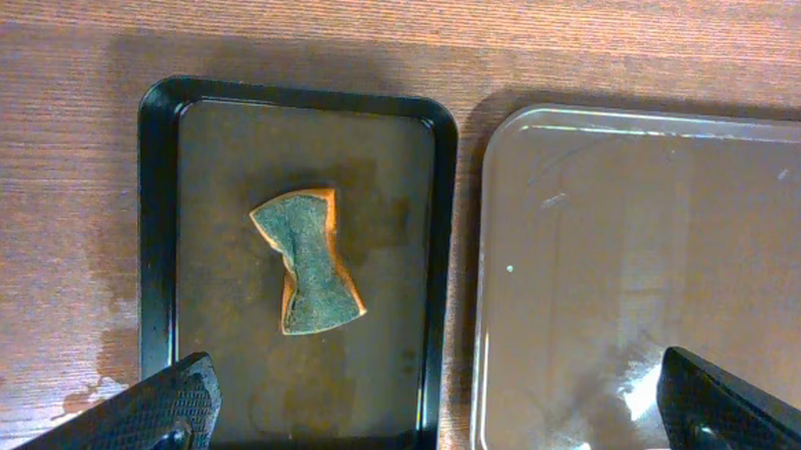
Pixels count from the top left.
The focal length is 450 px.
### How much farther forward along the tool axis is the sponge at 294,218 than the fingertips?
I'd say 18.2 centimeters.

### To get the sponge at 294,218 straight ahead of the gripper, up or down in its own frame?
The gripper should go down.

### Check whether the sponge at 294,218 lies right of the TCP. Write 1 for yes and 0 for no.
0

